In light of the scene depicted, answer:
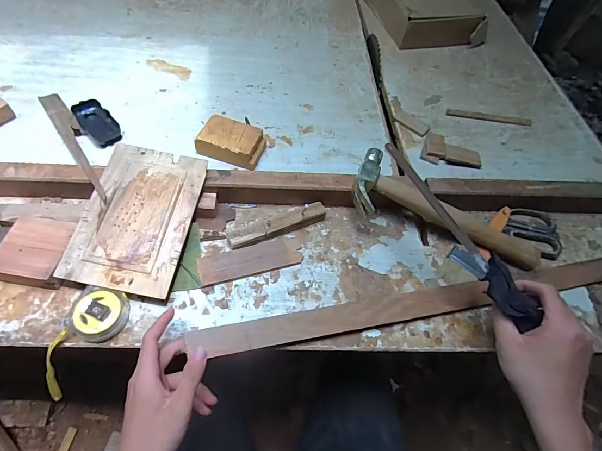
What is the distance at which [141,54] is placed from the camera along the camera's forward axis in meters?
0.755

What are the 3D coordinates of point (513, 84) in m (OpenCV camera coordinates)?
(0.495, -0.332, 0.851)

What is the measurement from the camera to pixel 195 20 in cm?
86.1

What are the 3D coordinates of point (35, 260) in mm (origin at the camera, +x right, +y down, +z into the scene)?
(-354, 47, 433)

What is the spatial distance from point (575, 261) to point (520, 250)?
0.396 ft

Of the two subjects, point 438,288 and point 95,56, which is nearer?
point 438,288

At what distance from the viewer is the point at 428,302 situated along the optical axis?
49.5cm

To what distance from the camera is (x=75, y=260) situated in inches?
17.13

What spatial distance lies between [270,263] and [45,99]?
0.561 metres

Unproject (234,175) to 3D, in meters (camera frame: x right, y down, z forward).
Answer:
(-0.107, -0.078, 0.537)

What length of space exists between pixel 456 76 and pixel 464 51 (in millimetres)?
126

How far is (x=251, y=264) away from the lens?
497mm

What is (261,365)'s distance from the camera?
1059mm

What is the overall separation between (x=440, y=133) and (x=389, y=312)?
43.7 centimetres

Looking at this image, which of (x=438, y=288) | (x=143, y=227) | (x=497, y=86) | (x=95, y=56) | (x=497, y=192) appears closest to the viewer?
(x=143, y=227)

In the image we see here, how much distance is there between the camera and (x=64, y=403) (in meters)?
0.960

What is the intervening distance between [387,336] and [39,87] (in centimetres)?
80.0

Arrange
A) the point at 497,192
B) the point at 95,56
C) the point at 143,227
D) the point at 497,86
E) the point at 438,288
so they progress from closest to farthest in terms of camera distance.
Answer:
the point at 143,227 < the point at 438,288 < the point at 497,192 < the point at 95,56 < the point at 497,86

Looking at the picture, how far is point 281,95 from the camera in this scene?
0.740m

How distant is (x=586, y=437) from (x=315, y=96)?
0.673 m

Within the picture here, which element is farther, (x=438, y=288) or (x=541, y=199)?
(x=541, y=199)

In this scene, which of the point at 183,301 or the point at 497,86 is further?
the point at 497,86

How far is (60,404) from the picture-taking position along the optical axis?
951mm
